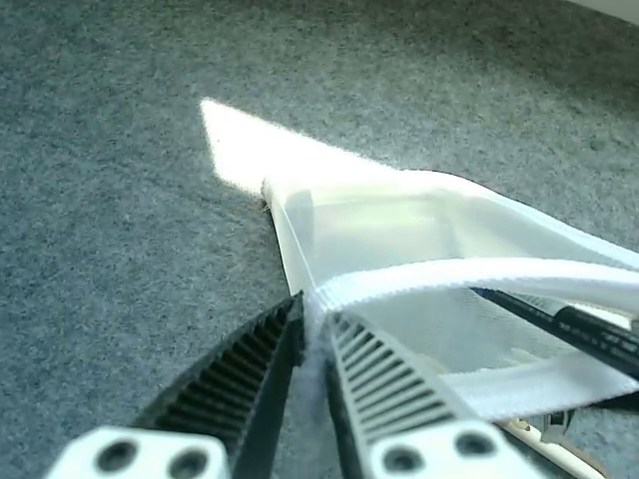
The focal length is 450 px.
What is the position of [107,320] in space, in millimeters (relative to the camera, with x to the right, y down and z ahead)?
(-125, 49, 269)

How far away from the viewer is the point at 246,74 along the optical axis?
34.2 cm

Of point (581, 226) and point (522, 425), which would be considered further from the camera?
point (581, 226)

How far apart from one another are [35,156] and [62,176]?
0.083 ft

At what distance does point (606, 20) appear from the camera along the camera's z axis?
1.284 feet

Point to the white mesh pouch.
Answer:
(399, 230)

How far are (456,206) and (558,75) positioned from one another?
0.533 feet

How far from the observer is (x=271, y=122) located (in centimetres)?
32.8

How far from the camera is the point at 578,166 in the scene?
33.4cm

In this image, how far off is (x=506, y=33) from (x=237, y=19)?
0.222 meters

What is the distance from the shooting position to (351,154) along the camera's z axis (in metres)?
0.323

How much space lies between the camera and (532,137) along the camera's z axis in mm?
340

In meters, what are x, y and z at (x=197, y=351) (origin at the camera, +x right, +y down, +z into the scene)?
(-0.071, 0.067, 0.266)

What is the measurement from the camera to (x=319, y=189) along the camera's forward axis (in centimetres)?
30.6

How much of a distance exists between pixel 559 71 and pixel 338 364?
36.2 cm

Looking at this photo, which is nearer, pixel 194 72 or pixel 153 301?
pixel 153 301

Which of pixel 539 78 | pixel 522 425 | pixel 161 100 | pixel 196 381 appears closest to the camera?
pixel 196 381

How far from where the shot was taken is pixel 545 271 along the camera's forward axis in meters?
0.131
